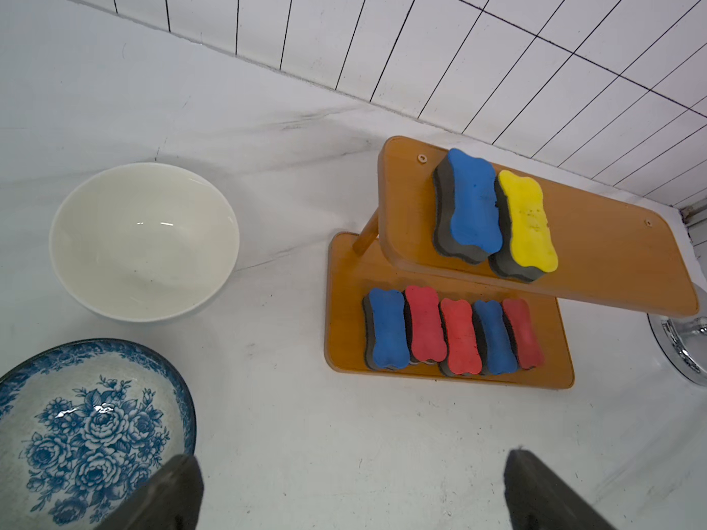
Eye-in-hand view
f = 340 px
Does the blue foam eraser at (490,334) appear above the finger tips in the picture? yes
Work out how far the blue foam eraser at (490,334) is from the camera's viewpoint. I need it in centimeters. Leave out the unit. 34.4
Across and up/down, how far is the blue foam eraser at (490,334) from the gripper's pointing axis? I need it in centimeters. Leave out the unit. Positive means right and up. 14.8, -12.0
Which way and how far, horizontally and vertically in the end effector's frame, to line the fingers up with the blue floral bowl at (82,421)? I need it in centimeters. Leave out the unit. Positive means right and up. -17.7, -10.2
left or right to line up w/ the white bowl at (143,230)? left
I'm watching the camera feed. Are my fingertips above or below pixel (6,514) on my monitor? above
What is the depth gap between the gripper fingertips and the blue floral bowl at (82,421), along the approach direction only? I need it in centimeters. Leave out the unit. 10.3
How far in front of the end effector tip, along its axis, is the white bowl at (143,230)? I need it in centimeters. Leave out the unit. 21.5
